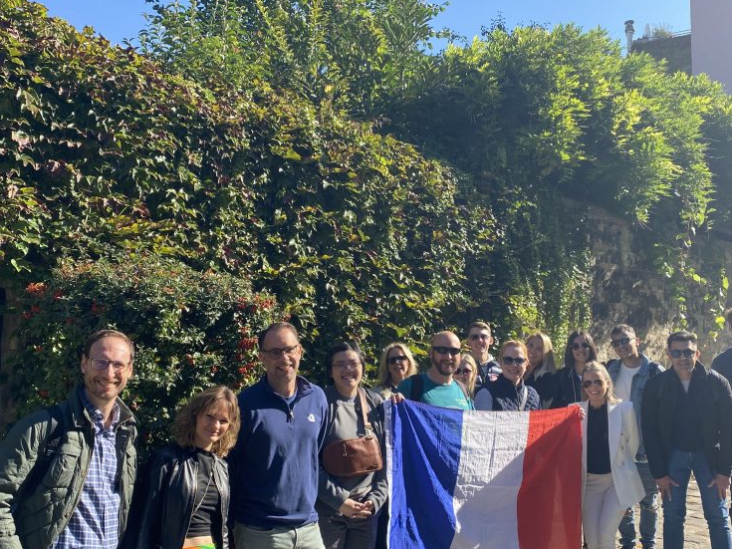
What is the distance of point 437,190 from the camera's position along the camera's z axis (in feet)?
24.1

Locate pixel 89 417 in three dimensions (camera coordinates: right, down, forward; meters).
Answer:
(-1.09, 0.57, 2.85)

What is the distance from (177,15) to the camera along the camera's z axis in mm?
9277

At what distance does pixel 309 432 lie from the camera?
12.1 ft

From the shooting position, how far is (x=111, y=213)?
5.09 m

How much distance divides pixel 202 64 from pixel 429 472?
16.2 feet

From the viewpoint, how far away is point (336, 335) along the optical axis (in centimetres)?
601

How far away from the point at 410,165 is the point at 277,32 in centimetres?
333

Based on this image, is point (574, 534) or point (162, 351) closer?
point (162, 351)

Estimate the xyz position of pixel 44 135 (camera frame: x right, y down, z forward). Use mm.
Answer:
(-2181, -944, 4951)

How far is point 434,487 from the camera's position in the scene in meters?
4.67

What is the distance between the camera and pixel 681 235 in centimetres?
1048

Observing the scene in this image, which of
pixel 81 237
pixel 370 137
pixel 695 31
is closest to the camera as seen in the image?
pixel 81 237

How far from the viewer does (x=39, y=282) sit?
4663 millimetres

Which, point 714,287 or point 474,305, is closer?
point 474,305

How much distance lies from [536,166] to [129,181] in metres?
5.11

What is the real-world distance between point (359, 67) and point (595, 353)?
5.38 meters

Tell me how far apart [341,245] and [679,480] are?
3298mm

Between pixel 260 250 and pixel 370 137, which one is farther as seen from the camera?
pixel 370 137

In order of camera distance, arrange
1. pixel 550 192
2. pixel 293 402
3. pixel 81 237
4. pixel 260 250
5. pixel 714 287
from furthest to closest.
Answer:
pixel 714 287, pixel 550 192, pixel 260 250, pixel 81 237, pixel 293 402

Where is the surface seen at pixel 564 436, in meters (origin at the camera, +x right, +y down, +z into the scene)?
(1.44, 1.18, 5.20)

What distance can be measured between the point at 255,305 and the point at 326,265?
1.90 m

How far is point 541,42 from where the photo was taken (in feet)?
28.4
